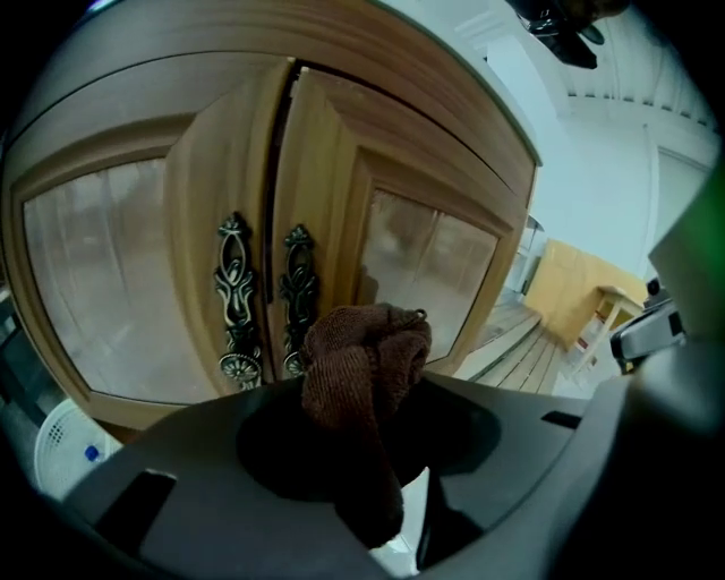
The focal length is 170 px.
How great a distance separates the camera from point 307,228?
70 millimetres

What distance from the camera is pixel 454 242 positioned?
11.7 cm

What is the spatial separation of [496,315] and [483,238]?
48.41 inches

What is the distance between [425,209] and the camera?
0.094 meters

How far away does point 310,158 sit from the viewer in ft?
0.188

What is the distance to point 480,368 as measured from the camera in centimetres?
56.2

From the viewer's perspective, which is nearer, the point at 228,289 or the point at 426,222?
the point at 228,289

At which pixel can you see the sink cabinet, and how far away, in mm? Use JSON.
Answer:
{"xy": [340, 160], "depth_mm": 62}

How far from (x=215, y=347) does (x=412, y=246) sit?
127 mm

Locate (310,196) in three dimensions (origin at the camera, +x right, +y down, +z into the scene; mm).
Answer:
(-23, -38, 65)

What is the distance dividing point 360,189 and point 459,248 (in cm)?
9.1

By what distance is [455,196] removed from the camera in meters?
0.096

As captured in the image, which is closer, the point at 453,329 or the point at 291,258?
the point at 291,258

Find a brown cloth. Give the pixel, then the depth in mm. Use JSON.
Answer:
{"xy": [365, 364], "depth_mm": 67}

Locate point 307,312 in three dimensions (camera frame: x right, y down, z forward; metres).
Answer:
(-0.030, 0.012, 0.085)

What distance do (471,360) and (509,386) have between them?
0.262 metres

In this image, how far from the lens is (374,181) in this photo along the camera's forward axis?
0.073 m

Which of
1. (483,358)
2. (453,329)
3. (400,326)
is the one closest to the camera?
(400,326)

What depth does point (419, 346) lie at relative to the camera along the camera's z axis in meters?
0.081
